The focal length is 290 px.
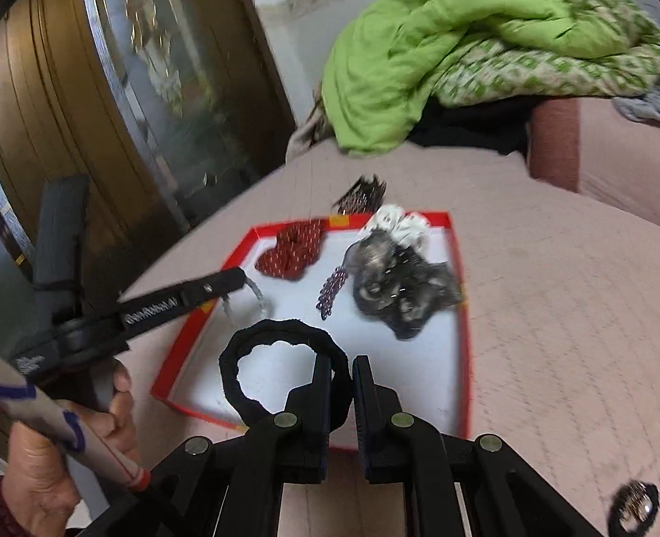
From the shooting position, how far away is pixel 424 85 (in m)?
0.500

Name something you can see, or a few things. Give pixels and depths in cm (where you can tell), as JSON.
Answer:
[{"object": "dark red scrunchie", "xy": [291, 254], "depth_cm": 30.5}, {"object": "wooden door", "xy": [85, 130]}, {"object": "black hair band", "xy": [268, 336]}, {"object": "white scrunchie", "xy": [401, 223], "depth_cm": 30.5}, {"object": "dark hair clip", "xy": [362, 193], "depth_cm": 39.0}, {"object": "red-rimmed white tray", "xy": [462, 340], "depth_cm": 19.8}]

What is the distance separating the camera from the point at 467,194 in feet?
1.266

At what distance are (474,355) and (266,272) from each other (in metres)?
0.233

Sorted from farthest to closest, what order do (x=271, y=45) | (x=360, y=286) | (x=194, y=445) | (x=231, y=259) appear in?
(x=271, y=45) > (x=231, y=259) > (x=360, y=286) > (x=194, y=445)

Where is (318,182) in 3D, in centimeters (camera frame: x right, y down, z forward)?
(-2.2, -16.2, 53.0)

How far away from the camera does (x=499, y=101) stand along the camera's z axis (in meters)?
0.413

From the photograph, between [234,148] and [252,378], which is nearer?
[252,378]

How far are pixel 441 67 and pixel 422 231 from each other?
1.448 feet

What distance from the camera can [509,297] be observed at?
9.30 inches

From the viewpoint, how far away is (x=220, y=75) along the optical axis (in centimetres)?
77.3

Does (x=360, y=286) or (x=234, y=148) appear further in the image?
(x=234, y=148)

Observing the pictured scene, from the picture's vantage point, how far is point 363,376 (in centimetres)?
9.7

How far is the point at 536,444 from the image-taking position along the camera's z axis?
13.3 cm

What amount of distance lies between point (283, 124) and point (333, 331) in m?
1.001

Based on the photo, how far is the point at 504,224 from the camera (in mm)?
321

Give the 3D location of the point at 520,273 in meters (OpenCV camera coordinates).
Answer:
(0.199, 0.002, 0.254)
